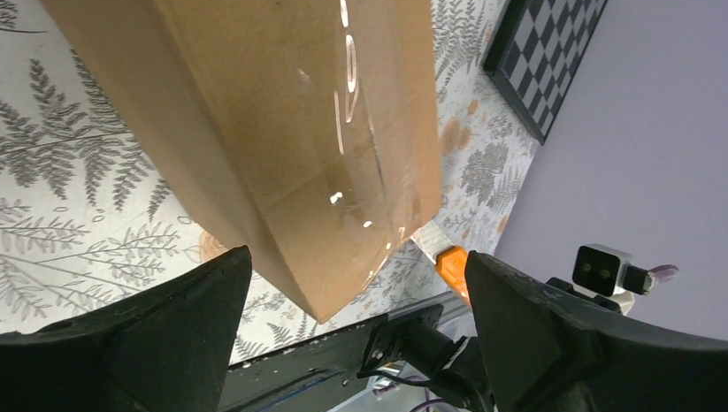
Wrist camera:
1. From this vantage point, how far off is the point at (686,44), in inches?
24.8
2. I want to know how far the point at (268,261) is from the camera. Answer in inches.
6.0
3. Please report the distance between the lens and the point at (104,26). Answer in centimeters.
11.1
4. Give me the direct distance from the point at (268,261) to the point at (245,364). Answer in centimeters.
21.6
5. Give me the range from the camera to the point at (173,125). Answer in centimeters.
12.4
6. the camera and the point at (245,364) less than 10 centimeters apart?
No
